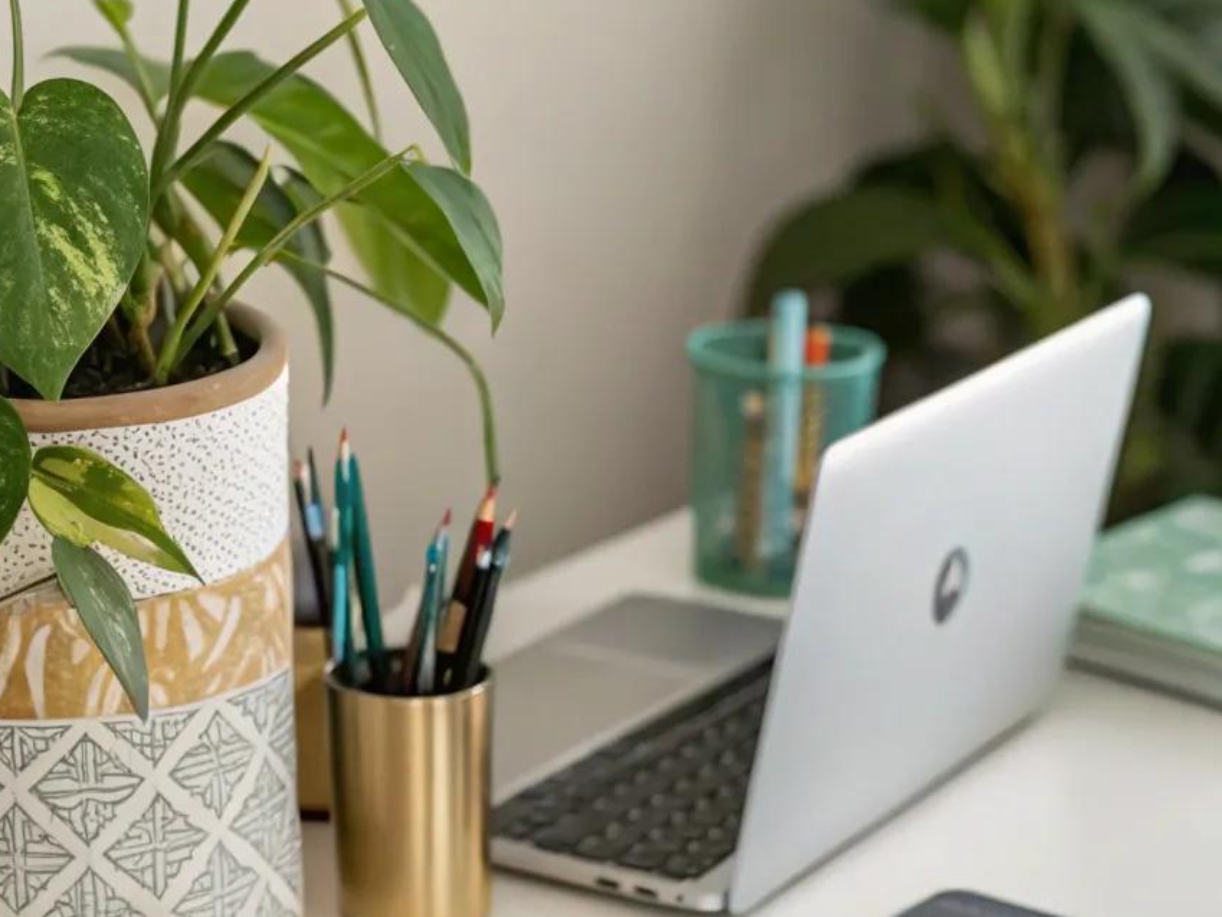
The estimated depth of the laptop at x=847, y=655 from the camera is 143.6 centimeters.
